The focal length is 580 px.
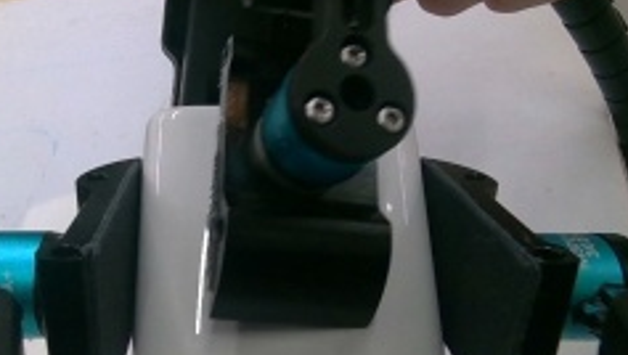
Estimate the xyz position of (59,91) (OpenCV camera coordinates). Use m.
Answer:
(-0.182, -0.062, 0.391)

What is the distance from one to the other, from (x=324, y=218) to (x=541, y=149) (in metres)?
0.209

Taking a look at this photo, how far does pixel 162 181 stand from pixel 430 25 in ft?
0.976

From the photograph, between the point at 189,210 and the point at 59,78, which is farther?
the point at 59,78

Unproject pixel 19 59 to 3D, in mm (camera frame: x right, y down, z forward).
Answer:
(-236, -96, 436)

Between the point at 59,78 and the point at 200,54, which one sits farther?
the point at 59,78

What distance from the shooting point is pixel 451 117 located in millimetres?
301

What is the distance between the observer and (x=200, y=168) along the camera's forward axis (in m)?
0.092

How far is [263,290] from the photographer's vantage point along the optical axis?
8.3 cm

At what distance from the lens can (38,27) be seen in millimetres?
467

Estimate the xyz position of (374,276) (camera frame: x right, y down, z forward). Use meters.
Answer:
(0.008, 0.014, 0.085)

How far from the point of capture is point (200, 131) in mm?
95

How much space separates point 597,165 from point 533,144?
2.7 cm

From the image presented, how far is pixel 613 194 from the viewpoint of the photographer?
9.98 inches

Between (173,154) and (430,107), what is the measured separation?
0.768 feet

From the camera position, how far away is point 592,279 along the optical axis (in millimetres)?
80

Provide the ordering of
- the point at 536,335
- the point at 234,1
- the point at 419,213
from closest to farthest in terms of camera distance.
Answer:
the point at 536,335
the point at 419,213
the point at 234,1

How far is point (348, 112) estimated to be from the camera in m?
0.082

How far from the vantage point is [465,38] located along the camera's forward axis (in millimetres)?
342

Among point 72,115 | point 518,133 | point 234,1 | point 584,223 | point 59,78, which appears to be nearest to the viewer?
point 234,1

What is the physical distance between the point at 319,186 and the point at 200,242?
0.020m

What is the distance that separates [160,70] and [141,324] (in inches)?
12.71
